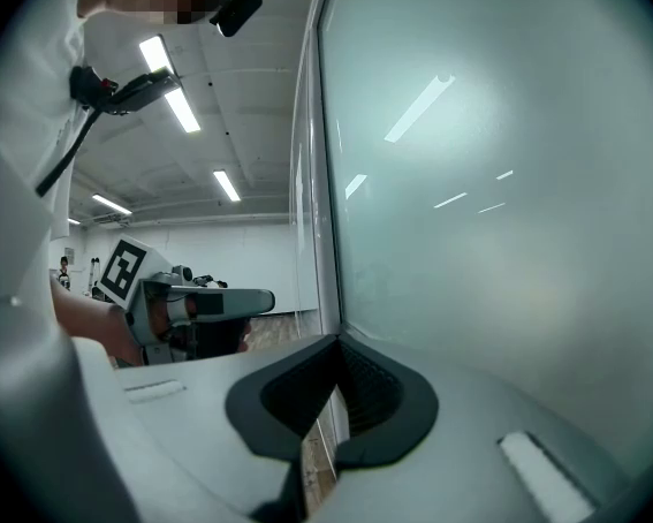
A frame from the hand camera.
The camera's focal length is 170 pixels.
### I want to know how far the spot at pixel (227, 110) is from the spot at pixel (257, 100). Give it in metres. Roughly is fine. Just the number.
0.5

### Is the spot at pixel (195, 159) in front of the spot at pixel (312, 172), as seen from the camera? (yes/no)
No

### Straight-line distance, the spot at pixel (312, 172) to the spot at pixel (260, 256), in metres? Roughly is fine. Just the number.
4.3

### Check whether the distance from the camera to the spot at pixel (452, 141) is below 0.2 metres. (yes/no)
Yes

